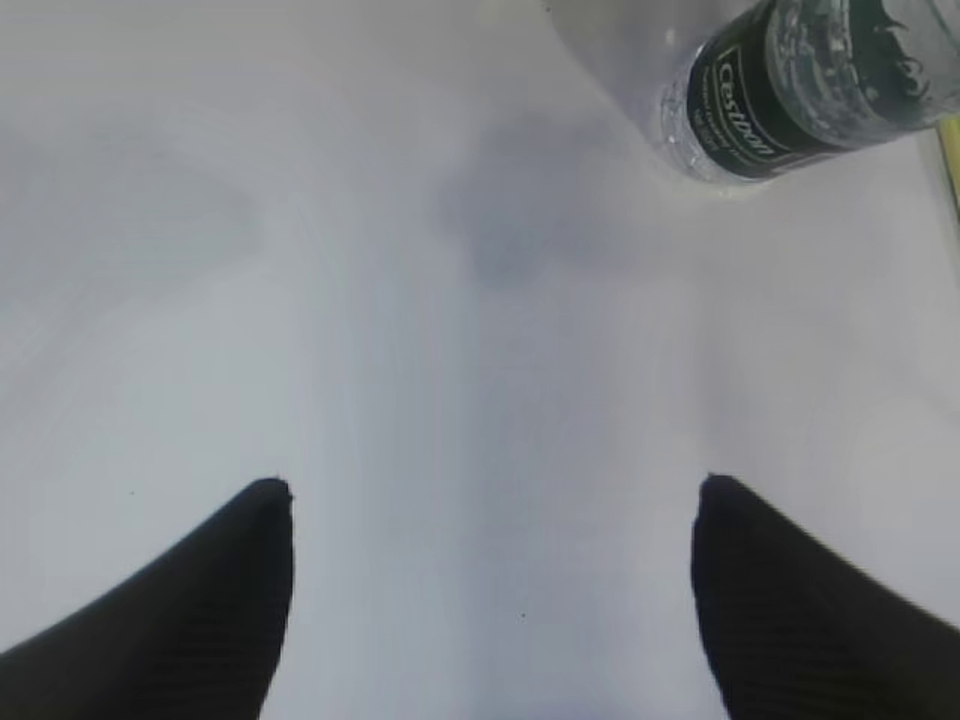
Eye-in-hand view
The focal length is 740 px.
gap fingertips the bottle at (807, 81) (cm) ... 17.1
